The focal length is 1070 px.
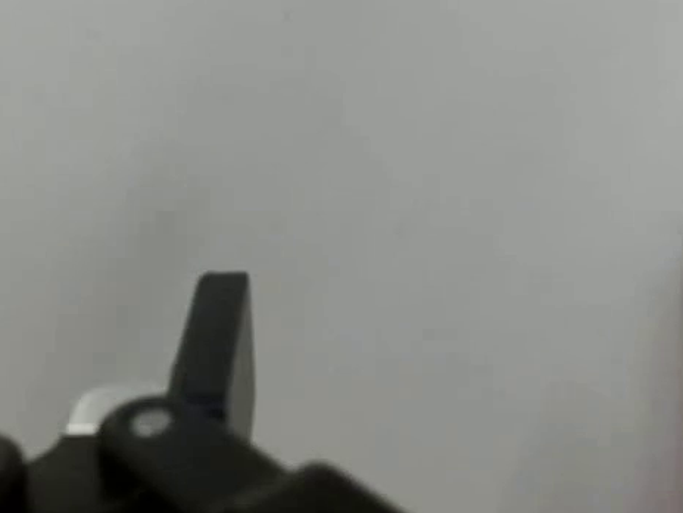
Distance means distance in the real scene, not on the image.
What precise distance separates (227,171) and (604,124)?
0.331 ft

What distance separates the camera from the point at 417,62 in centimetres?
28.0

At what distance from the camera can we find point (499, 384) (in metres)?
0.302

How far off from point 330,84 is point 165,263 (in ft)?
0.219

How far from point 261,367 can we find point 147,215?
0.053 meters

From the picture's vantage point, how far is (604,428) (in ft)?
1.003

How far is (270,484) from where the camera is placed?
0.100m

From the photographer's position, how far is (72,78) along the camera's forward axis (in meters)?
0.283

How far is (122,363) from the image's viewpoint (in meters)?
0.302

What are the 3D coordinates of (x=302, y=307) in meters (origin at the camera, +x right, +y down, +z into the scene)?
(-0.011, 0.014, 0.298)

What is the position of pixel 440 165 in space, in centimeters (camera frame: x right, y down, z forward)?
(2.7, -2.4, 28.6)

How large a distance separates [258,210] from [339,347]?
4.5cm

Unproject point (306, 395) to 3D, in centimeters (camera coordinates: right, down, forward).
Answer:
(-1.0, 3.9, 30.4)

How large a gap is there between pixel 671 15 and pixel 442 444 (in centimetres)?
13.3

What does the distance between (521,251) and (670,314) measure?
4.5cm

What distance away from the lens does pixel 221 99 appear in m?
0.284

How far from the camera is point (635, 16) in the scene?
274 mm

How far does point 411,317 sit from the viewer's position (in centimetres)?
29.8
